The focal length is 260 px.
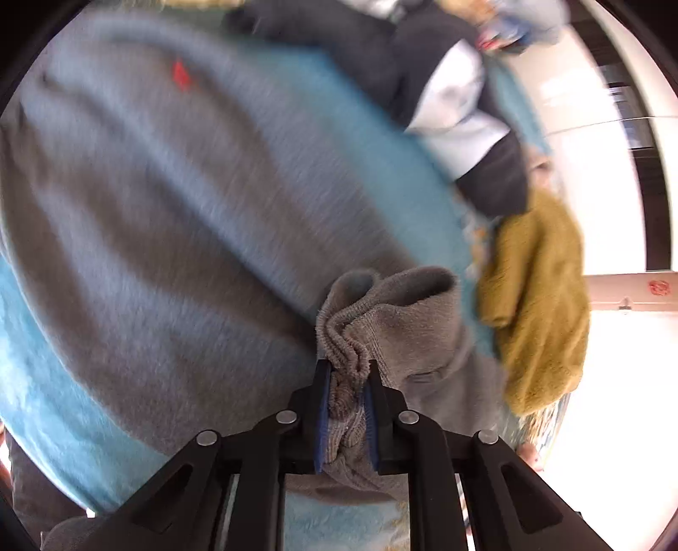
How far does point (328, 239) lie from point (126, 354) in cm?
14.9

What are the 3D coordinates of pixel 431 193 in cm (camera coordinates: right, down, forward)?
(10.0, -11.6, 26.7)

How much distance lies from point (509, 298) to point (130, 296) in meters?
0.365

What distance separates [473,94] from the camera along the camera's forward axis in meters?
0.162

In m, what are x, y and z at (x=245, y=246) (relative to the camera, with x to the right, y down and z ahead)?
(-0.056, -0.029, 0.142)

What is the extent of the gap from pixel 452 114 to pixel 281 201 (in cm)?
18.0

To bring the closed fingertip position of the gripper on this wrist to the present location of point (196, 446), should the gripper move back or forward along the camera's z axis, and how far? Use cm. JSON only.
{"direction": "back", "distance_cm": 7.0}

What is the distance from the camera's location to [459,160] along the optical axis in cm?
23.7

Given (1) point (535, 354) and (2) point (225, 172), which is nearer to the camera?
(2) point (225, 172)

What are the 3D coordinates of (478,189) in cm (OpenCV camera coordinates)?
(16.0, -12.8, 26.1)

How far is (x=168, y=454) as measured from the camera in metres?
0.114

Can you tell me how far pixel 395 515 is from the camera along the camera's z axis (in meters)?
0.217

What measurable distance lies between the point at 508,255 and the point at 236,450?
1.159ft

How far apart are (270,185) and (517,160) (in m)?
0.305

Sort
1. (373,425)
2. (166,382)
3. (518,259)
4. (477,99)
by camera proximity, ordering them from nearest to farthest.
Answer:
1. (373,425)
2. (166,382)
3. (477,99)
4. (518,259)

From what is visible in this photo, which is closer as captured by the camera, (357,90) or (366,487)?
(366,487)

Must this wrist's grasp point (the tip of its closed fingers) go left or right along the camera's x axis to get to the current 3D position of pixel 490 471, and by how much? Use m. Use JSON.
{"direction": "right", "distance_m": 0.041}

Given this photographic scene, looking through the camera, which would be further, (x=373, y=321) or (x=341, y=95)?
(x=341, y=95)

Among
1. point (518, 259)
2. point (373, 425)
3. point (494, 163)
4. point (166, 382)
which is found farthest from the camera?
point (518, 259)

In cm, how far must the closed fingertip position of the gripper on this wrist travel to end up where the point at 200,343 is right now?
8.2

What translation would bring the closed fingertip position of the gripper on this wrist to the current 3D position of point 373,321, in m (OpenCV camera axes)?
(0.016, -0.022, 0.004)

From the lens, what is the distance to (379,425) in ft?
0.255

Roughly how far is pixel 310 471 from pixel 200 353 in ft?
0.325

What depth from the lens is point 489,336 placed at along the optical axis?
0.304m

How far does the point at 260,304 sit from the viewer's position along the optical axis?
0.494 feet

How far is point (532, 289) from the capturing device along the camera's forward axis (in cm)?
27.7

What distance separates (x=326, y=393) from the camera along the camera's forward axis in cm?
9.4
